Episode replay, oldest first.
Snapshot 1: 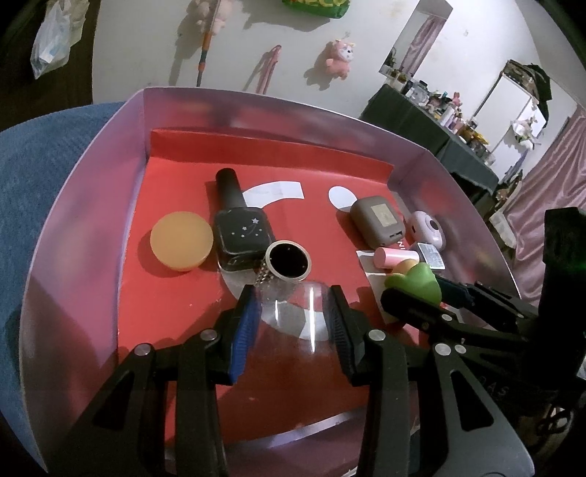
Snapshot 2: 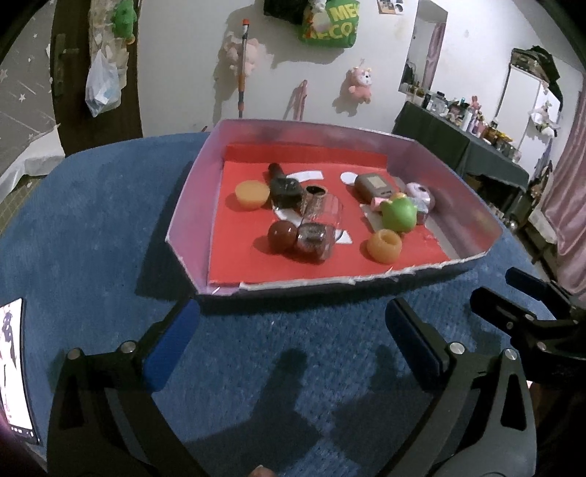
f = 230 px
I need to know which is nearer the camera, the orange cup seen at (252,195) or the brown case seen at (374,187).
the orange cup

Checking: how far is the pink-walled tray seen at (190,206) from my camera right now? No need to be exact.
15 centimetres

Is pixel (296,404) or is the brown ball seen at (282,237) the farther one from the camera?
the brown ball seen at (282,237)

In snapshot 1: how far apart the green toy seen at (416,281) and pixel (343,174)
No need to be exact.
14 centimetres

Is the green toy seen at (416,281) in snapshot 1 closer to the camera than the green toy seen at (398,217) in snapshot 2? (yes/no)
yes

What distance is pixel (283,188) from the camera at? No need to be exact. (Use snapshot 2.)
24 centimetres

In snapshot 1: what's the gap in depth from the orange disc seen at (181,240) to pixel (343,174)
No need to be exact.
12 centimetres

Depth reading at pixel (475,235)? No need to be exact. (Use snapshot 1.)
18 centimetres

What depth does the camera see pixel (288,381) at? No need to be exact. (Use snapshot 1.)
10 centimetres

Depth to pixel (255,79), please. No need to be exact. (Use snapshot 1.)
106 centimetres

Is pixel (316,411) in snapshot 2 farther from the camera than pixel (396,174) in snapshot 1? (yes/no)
no

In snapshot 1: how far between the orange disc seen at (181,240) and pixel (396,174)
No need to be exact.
26 centimetres

